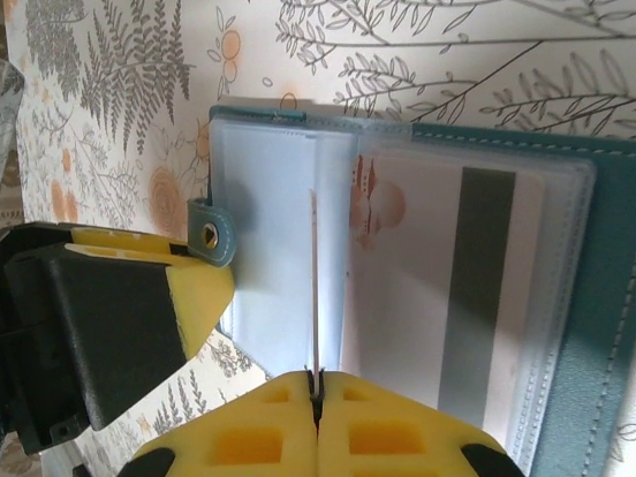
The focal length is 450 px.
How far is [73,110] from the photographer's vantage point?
32.9cm

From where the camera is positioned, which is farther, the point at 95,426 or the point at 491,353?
the point at 95,426

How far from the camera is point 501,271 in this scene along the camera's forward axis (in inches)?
4.32

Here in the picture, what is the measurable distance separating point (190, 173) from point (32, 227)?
0.07 m

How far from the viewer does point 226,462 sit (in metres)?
0.07

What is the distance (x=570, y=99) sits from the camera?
0.10m

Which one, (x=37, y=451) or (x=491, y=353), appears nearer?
(x=491, y=353)

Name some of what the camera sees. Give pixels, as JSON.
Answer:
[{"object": "thin sheet", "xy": [313, 281]}]

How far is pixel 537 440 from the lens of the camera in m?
0.11

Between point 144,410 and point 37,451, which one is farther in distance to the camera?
point 144,410

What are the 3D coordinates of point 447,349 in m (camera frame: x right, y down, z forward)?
(0.036, 0.031, 0.125)

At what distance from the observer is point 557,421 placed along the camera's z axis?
10.7cm

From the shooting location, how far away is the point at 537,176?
99 millimetres

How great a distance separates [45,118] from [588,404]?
43.8 centimetres

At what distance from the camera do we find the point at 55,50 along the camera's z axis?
337mm

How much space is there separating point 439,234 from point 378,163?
1.09 inches

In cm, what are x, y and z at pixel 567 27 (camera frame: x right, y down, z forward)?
(5.3, -4.5, 9.3)

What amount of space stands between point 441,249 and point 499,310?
2.1 centimetres
